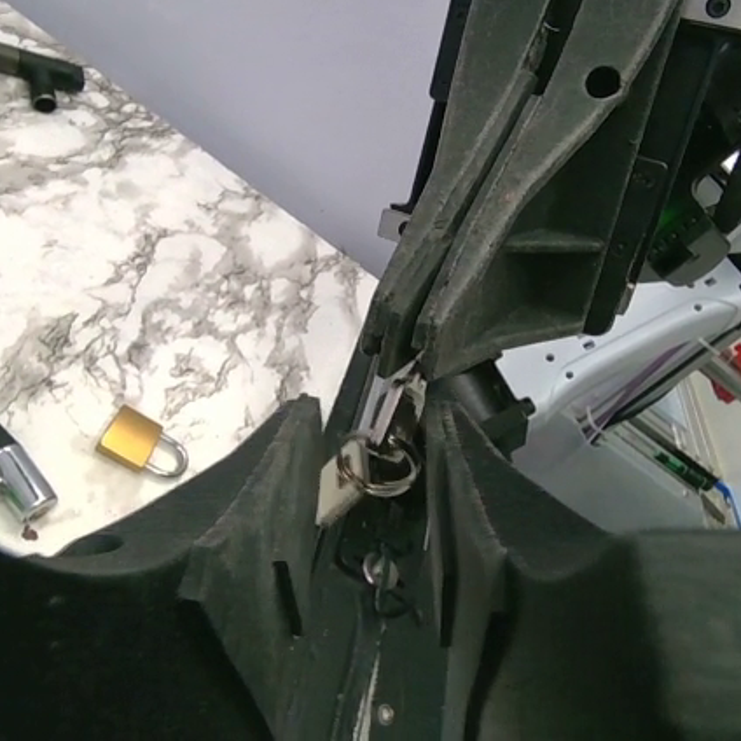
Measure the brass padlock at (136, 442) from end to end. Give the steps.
Actual size ~ 5.8 cm
Edge pixels: (109, 426), (184, 470)
Size in the image = sqrt((184 - 109)**2 + (470 - 426)**2) = 87 px
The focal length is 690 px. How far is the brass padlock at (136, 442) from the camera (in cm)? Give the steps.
Depth = focal length * actual size / size in the image = 690 * 5.8 / 87 = 46.0 cm
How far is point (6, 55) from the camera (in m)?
0.592
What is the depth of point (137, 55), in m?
0.707
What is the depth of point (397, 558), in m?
0.527
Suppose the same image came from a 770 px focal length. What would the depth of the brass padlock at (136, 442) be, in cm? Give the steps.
Depth = focal length * actual size / size in the image = 770 * 5.8 / 87 = 51.3 cm
